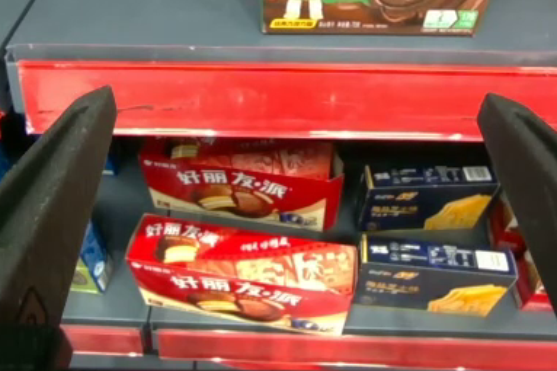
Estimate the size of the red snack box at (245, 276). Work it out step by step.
True size ≈ 23.1 cm
Endpoints: (126, 257), (352, 293)
Size in pixels = √((352 - 126)² + (293 - 257)²) = 229 px
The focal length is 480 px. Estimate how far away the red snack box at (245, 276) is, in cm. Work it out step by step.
Distance from the camera = focal length · true size / size in pixels = 480 · 23.1 / 229 = 48.4 cm
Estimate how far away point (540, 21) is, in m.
0.251
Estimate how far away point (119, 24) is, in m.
0.268
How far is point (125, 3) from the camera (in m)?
0.281
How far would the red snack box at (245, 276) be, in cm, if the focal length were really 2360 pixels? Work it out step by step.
Distance from the camera = focal length · true size / size in pixels = 2360 · 23.1 / 229 = 238.1 cm
